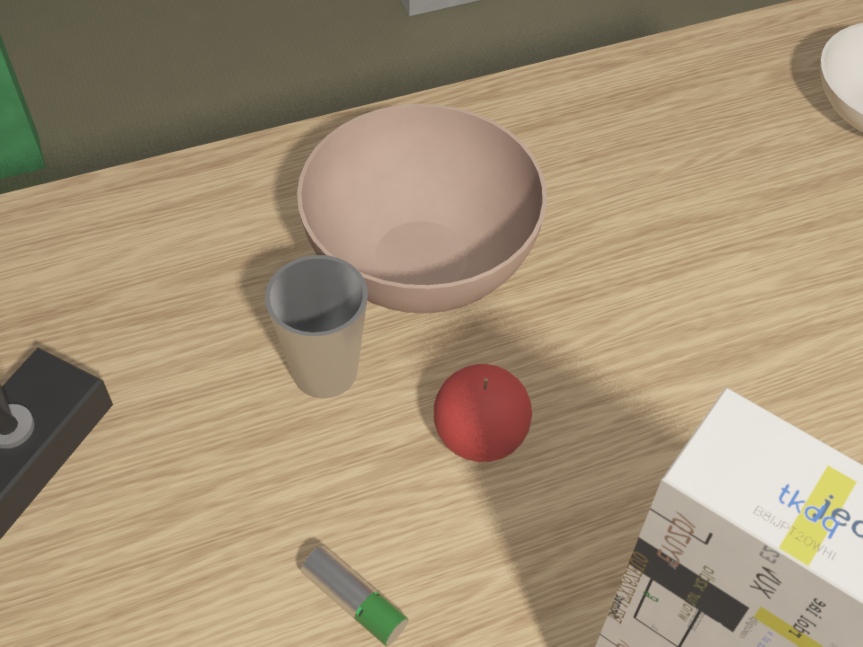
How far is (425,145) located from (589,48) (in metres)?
1.565

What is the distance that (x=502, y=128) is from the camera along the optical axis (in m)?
0.802

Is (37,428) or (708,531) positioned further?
(37,428)

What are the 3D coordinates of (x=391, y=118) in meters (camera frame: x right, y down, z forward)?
(-0.030, -0.153, 0.817)

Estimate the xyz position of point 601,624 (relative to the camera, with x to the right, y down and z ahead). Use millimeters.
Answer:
(103, 182, 662)

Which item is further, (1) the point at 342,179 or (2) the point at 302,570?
(1) the point at 342,179

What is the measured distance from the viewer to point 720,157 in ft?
2.937

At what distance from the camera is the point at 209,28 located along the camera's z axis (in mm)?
2316

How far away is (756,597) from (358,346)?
358 mm

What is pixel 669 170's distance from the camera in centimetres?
88.6

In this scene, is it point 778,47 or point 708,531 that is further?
point 778,47

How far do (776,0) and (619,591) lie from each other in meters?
2.188

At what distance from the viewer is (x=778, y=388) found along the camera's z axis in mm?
764

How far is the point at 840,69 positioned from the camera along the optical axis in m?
0.937

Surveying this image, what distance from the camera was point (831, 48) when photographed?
3.025ft

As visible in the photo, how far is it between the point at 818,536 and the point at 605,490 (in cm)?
32.4

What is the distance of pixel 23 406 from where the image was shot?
0.700 metres
